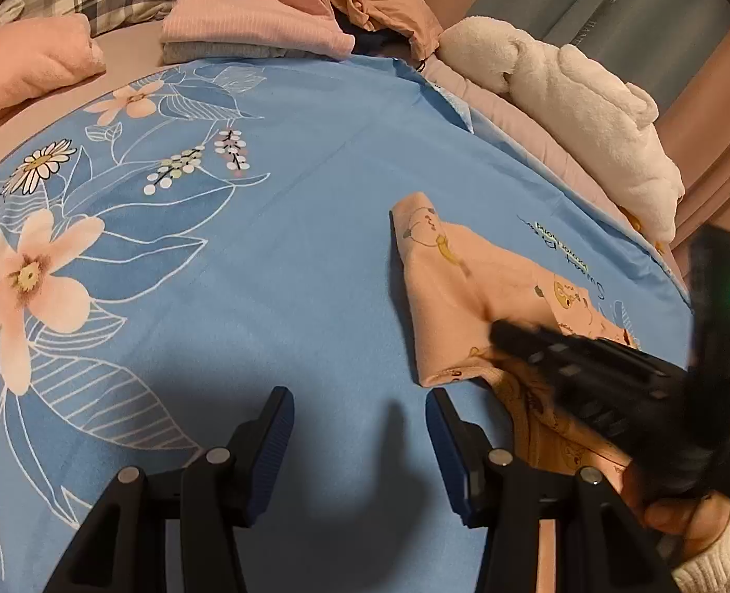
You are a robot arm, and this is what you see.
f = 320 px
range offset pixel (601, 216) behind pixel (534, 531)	33.9 centimetres.
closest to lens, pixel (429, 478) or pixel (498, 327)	Pixel (429, 478).
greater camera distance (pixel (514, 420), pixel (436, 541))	Pixel (514, 420).
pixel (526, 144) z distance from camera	39.8 centimetres.
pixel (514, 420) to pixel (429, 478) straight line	7.2 centimetres.
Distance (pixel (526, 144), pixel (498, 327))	38.0 centimetres.
